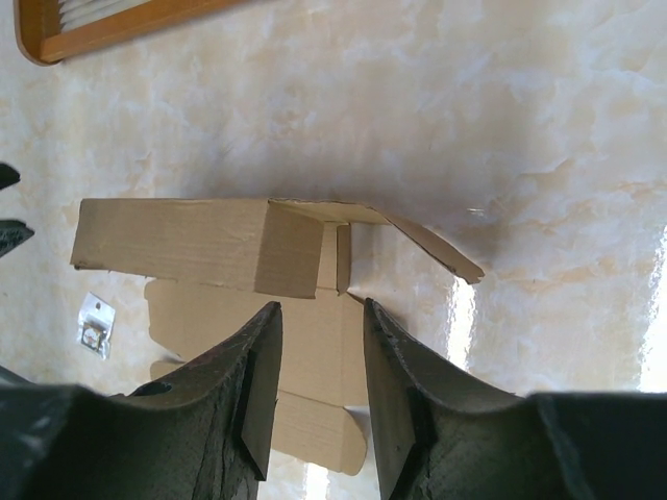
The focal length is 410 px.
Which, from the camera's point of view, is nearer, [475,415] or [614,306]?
[475,415]

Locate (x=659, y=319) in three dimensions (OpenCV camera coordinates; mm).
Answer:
(167, 34, 207)

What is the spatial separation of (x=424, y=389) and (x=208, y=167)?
321 mm

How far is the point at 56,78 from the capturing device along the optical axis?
18.06 inches

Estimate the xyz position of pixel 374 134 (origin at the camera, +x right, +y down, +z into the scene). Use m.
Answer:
(0.028, -0.080, 0.274)

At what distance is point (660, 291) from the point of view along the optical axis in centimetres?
20.5

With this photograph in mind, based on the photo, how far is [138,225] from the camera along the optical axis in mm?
262

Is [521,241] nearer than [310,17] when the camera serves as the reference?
Yes

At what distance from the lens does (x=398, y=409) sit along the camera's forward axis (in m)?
0.08

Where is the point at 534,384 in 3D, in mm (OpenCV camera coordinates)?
(119, 78, 240)

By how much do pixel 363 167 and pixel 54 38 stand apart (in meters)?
0.37

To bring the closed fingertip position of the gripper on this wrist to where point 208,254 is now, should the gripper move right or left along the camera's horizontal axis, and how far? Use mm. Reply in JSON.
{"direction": "left", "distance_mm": 66}

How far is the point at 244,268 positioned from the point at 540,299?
0.17 meters

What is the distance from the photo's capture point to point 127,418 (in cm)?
3.9

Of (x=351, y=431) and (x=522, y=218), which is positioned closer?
(x=522, y=218)

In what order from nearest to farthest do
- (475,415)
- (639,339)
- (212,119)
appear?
(475,415)
(639,339)
(212,119)

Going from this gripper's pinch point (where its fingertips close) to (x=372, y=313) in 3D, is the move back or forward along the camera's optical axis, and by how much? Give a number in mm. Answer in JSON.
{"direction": "back", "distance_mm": 19}

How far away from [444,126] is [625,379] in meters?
0.17

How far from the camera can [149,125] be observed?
1.269 ft

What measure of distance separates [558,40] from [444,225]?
11.7cm

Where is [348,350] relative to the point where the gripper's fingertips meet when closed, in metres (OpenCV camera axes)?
(0.015, 0.051, 0.151)

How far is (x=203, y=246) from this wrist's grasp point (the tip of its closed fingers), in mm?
110

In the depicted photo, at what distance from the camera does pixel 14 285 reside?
0.56 metres

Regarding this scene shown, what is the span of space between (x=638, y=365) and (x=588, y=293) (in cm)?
4.4

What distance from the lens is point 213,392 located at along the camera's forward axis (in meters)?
0.07

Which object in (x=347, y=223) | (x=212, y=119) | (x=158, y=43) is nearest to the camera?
(x=347, y=223)

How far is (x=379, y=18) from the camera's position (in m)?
0.27
